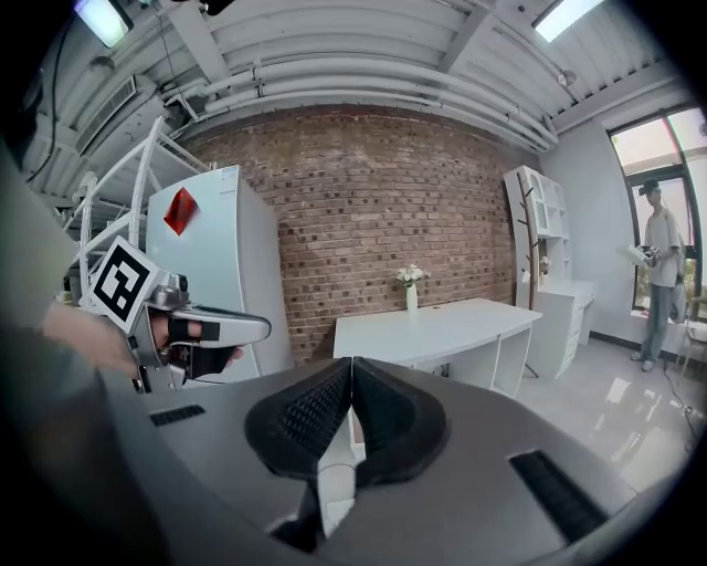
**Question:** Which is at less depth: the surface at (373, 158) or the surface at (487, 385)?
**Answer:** That would be the surface at (487, 385).

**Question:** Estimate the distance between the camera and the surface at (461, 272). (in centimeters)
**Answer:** I'd say 124.9 cm.

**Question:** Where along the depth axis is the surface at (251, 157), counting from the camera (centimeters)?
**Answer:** About 99.9 cm.

